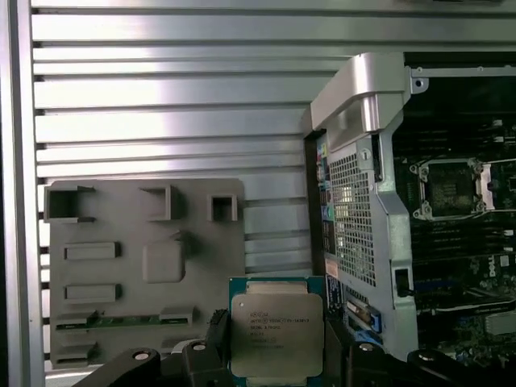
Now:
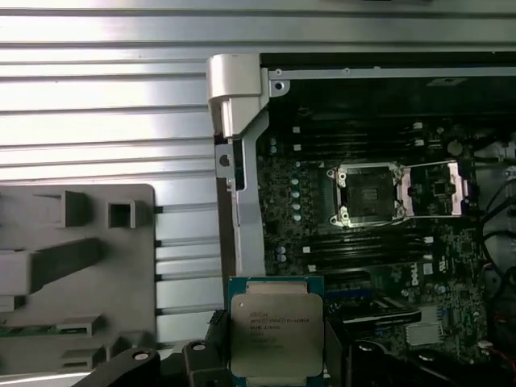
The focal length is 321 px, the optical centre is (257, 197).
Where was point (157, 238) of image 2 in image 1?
[245, 231]
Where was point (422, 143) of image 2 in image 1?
[501, 139]
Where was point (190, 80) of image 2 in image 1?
[277, 78]
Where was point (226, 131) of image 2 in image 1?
[368, 126]
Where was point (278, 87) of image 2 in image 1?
[418, 84]
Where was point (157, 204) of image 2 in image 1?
[246, 198]
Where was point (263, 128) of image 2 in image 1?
[398, 123]
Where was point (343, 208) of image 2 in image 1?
[426, 202]
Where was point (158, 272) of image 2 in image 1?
[247, 264]
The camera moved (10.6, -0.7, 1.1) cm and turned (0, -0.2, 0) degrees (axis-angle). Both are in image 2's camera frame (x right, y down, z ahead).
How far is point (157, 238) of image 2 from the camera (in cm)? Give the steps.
In image 1: (245, 231)
Lens distortion: small
With the camera's turn undone = (245, 231) rotated by (0, 0.2, 0) degrees = (246, 231)
Disparity in x = 246 − 157 = 89 px
Pixels from centre = 246 − 257 = -11 px
Depth = (focal length × move right − pixels from centre × move ahead) ÷ disparity = (321 × 10.6 − (-11) × 1.1) ÷ 89 = (3402.6 − (-12.1)) ÷ 89 = 3414.7 ÷ 89 = 38.4 cm
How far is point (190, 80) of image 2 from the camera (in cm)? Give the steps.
In image 1: (277, 78)
Lens distortion: small
With the camera's turn undone = (277, 78) rotated by (0, 0.2, 0) degrees = (278, 78)
Disparity in x = 278 − 190 = 88 px
Pixels from centre = 278 − 257 = 21 px
Depth = (focal length × move right − pixels from centre × move ahead) ÷ disparity = (321 × 10.6 − 21 × 1.1) ÷ 88 = (3402.6 − 23.1) ÷ 88 = 3379.5 ÷ 88 = 38.4 cm
